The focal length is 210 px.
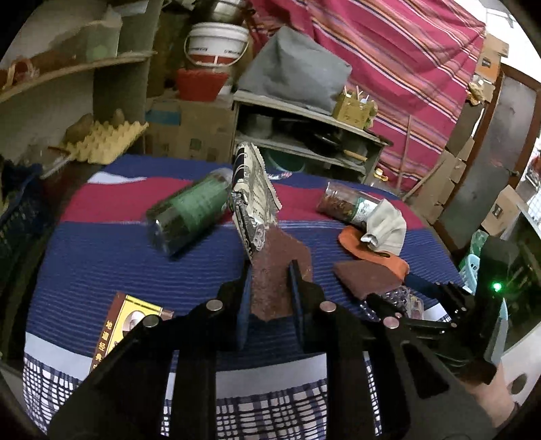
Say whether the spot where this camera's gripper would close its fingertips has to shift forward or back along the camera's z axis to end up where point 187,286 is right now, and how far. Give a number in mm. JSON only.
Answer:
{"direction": "forward", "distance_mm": 63}

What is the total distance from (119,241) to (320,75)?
94.8 centimetres

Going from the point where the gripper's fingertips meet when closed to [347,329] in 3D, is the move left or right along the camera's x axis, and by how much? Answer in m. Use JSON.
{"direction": "right", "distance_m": 0.027}

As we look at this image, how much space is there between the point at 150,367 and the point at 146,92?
853 mm

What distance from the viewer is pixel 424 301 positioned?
9.52 inches

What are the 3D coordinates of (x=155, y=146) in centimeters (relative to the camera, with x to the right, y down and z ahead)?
(-45.7, -27.7, 71.1)

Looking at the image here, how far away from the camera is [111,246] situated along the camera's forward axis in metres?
0.193

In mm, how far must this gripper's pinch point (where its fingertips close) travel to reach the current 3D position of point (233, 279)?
100

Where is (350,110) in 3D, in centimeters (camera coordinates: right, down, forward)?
(37.7, -49.1, 84.1)

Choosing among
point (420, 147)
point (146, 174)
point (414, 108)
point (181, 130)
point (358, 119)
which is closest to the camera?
point (146, 174)

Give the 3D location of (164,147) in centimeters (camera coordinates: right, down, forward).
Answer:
(-41.5, -27.0, 71.9)

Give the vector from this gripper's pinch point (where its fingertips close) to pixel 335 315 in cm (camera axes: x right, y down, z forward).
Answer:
(2.5, 0.3, -6.1)

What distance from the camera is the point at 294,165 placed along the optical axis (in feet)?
3.620

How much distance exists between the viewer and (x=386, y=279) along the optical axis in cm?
23.1

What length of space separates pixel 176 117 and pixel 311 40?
69.4cm

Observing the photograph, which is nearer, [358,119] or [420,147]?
[358,119]

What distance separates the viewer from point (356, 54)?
0.891 meters

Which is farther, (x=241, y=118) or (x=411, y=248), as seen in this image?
(x=241, y=118)

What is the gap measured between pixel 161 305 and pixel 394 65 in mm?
1595

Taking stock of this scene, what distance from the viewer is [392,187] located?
1508 mm

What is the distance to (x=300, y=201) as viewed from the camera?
1.140 feet

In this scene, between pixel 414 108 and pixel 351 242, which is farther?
pixel 414 108

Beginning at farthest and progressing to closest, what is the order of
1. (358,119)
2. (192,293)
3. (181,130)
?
(358,119) > (181,130) > (192,293)

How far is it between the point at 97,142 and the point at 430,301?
908mm

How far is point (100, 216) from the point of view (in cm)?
21.4

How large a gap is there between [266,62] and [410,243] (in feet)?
3.088

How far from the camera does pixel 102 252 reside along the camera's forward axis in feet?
0.598
